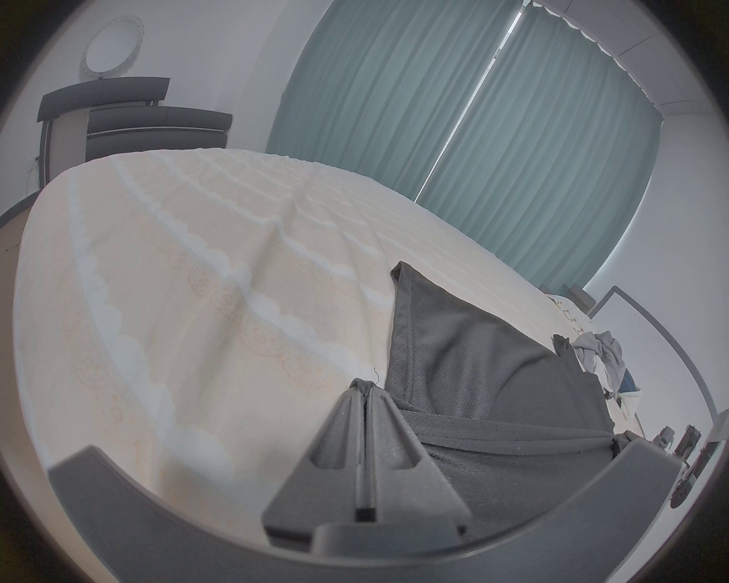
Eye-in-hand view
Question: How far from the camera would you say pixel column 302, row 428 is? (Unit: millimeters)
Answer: 72 millimeters

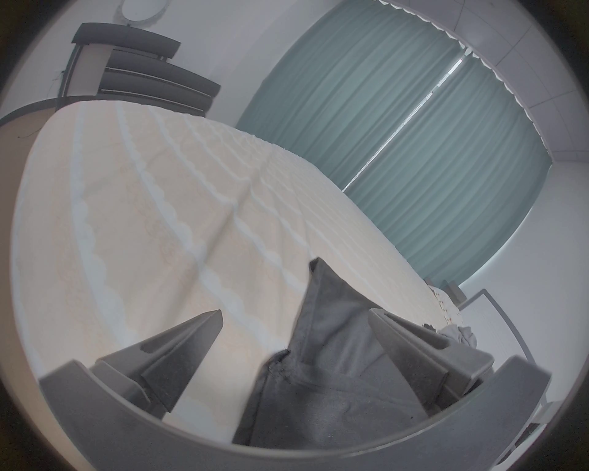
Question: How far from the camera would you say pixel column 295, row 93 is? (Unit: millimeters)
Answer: 1406 millimeters

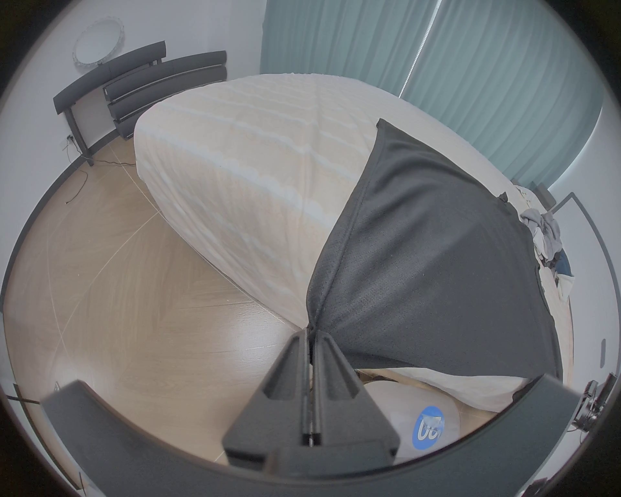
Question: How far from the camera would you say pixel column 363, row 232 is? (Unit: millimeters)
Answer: 145 millimeters

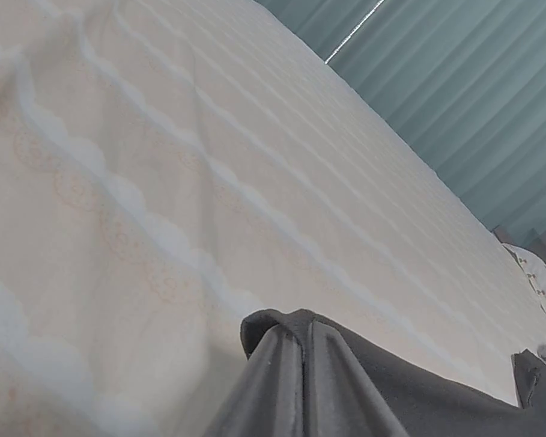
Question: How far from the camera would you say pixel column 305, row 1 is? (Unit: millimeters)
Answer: 1230 millimeters

